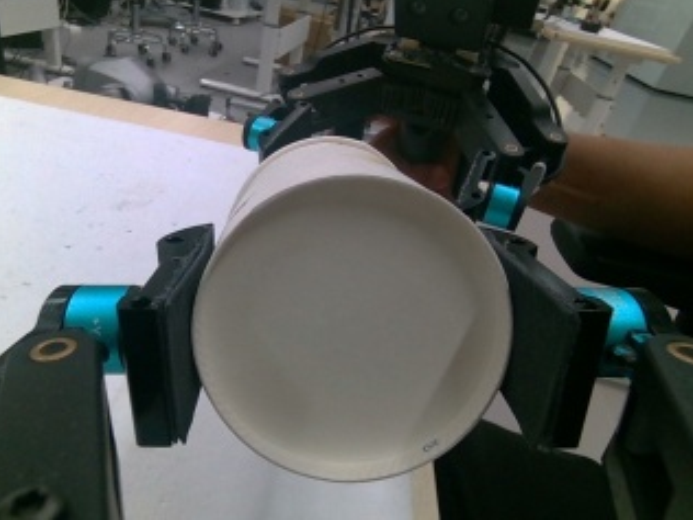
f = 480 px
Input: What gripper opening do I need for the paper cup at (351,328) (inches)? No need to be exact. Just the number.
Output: 2
